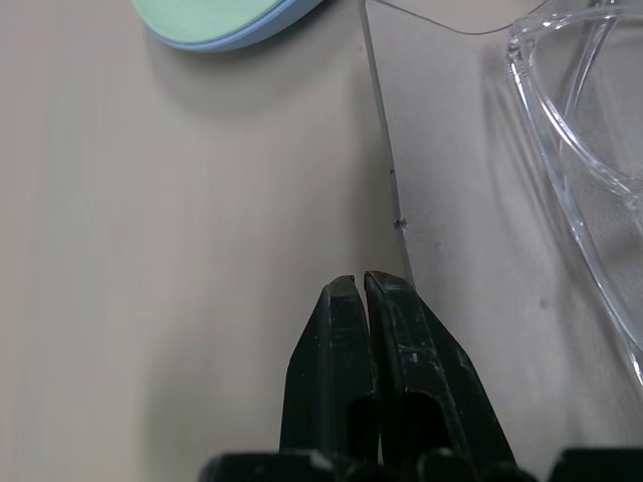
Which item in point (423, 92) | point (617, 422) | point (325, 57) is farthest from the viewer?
point (325, 57)

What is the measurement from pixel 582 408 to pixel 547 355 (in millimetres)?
16

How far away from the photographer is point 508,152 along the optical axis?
124 mm

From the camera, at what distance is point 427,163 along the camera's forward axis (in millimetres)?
134

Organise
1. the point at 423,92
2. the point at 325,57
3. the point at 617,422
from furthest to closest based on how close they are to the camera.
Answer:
the point at 325,57 → the point at 423,92 → the point at 617,422

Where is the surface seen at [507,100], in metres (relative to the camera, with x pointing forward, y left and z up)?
(0.127, -0.060, 0.046)

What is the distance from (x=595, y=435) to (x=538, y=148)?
8.5cm

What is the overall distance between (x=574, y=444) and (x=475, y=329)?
0.040m

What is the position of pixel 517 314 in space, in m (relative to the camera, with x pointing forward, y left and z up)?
(0.120, -0.060, -0.022)

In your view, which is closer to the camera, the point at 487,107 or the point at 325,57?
the point at 487,107

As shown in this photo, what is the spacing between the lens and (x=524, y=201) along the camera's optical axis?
121mm

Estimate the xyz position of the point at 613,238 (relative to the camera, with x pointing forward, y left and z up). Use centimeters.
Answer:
(11.1, -8.3, 0.1)

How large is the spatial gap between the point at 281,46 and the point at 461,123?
100 mm

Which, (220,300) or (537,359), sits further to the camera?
(220,300)

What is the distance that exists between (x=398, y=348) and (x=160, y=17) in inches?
8.80

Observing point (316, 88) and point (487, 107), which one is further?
point (316, 88)

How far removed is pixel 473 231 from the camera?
126 millimetres

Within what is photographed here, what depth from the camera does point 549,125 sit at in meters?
0.122

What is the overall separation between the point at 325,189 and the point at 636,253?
10.5cm

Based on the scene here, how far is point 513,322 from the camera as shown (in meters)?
0.120

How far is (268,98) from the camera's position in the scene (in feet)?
0.616

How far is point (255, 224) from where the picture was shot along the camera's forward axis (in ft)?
0.607

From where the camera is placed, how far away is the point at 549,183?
0.120 meters
